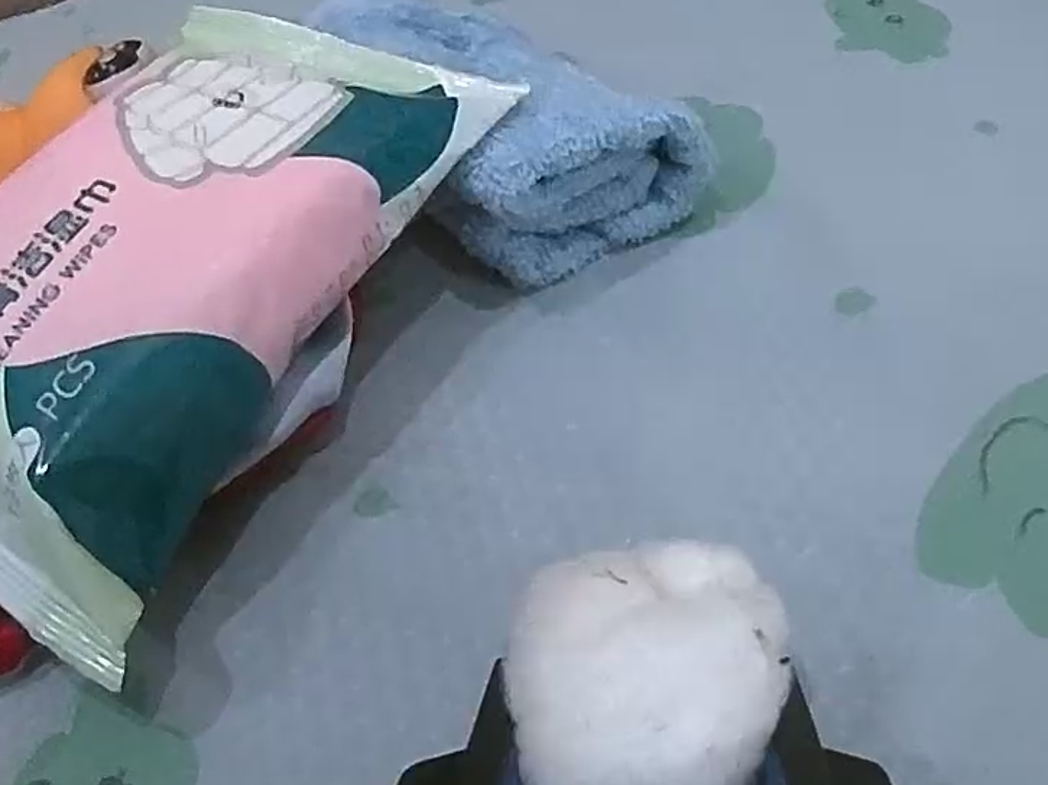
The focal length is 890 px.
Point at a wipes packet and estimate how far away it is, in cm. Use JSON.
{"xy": [87, 352], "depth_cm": 11.5}
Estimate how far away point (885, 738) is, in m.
0.122
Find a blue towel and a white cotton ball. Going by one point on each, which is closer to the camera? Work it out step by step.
Blue towel: at (586, 169), depth ≈ 17.2 cm
White cotton ball: at (649, 665), depth ≈ 9.8 cm
Compare the depths: 9.8 < 17.2
Answer: white cotton ball
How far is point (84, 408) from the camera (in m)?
0.112
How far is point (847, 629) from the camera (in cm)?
13.4
